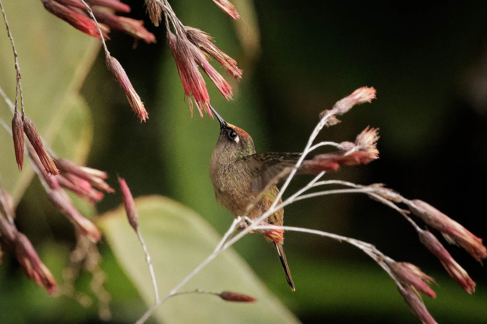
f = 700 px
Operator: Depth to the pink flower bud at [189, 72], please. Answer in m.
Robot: 0.294
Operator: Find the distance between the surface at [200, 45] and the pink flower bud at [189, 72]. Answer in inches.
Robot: 0.5
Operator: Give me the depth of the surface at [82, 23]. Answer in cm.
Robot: 33.1
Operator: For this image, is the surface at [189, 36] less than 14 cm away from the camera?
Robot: no
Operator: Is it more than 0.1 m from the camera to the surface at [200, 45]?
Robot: yes
